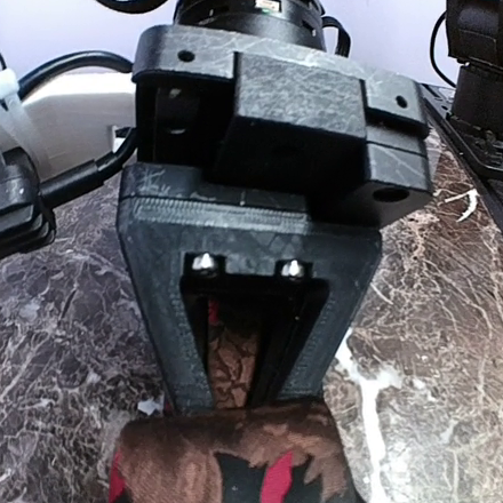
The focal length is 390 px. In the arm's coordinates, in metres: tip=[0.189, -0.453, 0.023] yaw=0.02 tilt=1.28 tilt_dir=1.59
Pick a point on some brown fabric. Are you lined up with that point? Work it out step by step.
Brown fabric: pixel (168, 466)
Spot straight below the gripper: (244, 494)
Gap right in the image ≈ -0.015 m
Gap up in the image ≈ -0.008 m, ignoring height (the point only appears above the landing spot because of the viewpoint)
Image right, in the arm's axes = (cos(yaw), sin(yaw)) = (cos(0.02), sin(0.02)) = (1.000, 0.020)
Image up, in the arm's axes = (-sin(yaw), cos(yaw)) = (-0.020, 1.000)
Move = gap right × image right + gap up × image up = -0.015 × (1.000, 0.020) + (-0.008) × (-0.020, 1.000) = (-0.015, -0.008) m
New position = tip + move = (0.189, -0.453) + (-0.015, -0.008) = (0.174, -0.461) m
Length of the move = √((-0.015)² + (-0.008)²) = 0.017 m
Lined up (within 0.02 m)? 0.017 < 0.02, so yes
